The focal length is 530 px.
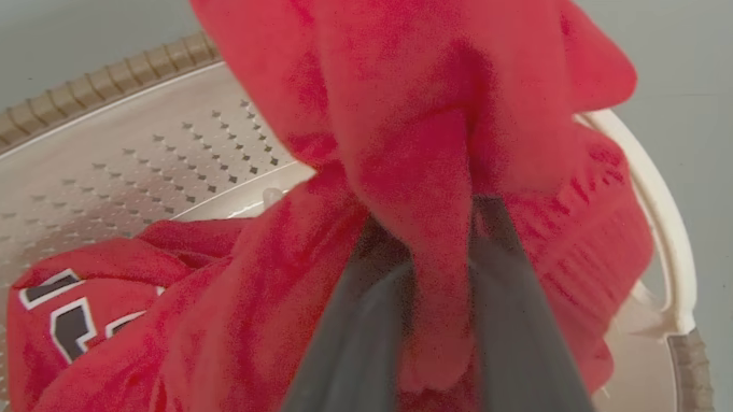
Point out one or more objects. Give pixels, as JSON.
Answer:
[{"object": "plain red garment", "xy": [399, 51]}]

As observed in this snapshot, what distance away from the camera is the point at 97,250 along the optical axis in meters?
0.256

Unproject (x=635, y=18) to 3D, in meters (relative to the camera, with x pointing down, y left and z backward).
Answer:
(-0.138, -0.198, -0.358)

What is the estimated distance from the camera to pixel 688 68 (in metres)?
0.354

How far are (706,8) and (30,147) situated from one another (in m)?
0.426

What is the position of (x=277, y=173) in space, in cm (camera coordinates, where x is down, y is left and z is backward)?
(-1.9, 5.1, -32.3)

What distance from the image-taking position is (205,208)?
0.326 m

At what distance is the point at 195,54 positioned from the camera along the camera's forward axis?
0.654 ft

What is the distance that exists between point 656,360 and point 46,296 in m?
0.257

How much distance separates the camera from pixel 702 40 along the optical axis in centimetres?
35.6

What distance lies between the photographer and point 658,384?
221 millimetres

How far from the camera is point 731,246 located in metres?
0.343

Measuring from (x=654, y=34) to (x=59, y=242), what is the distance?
1.280 ft

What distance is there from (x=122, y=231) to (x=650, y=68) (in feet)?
1.160

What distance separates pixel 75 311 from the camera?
243mm
